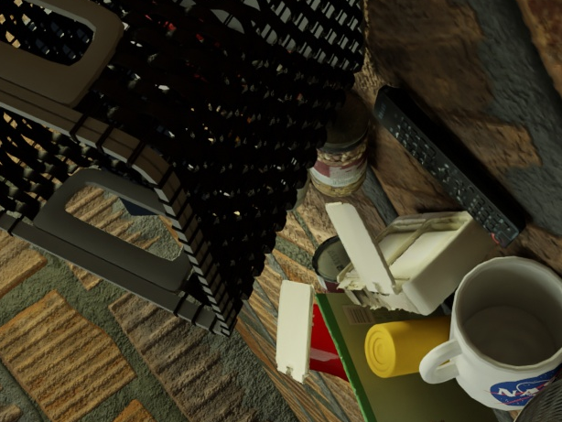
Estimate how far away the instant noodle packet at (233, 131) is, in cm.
92.7
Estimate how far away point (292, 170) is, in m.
0.889
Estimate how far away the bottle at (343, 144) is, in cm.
77.0
